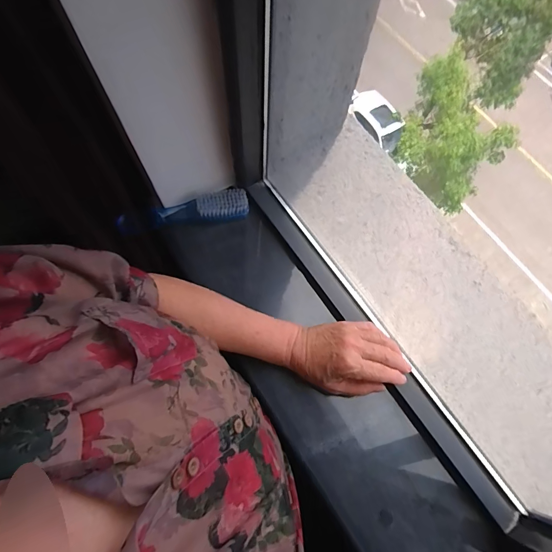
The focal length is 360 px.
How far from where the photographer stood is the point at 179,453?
262 mm

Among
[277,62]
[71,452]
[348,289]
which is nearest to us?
[71,452]

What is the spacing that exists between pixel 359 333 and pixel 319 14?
0.39m

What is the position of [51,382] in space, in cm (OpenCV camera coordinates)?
(-14.7, 7.0, 23.5)

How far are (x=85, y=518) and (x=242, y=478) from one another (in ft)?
0.42

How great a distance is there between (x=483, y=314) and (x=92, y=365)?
53.3 centimetres

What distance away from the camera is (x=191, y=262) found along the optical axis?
0.52 metres

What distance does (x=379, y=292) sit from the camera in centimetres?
55.1

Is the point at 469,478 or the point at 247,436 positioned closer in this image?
the point at 247,436

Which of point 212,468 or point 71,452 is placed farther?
point 212,468

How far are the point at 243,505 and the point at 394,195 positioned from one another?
510mm

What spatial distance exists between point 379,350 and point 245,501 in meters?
0.21

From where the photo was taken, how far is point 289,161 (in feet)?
2.01

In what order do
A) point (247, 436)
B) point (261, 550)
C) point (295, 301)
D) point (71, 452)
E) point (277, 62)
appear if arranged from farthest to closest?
1. point (295, 301)
2. point (277, 62)
3. point (247, 436)
4. point (261, 550)
5. point (71, 452)

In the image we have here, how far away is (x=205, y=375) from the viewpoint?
13.19 inches

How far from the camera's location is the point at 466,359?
0.52 metres

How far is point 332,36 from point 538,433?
1.964ft

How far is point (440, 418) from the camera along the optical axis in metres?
0.44

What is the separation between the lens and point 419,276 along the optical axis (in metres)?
0.56

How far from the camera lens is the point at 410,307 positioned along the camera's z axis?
545 mm

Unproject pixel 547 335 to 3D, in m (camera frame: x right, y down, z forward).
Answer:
(0.413, 0.090, 0.548)

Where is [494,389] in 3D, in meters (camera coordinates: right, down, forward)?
(0.305, 0.158, 0.503)

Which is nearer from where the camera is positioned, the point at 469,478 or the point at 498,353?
the point at 469,478
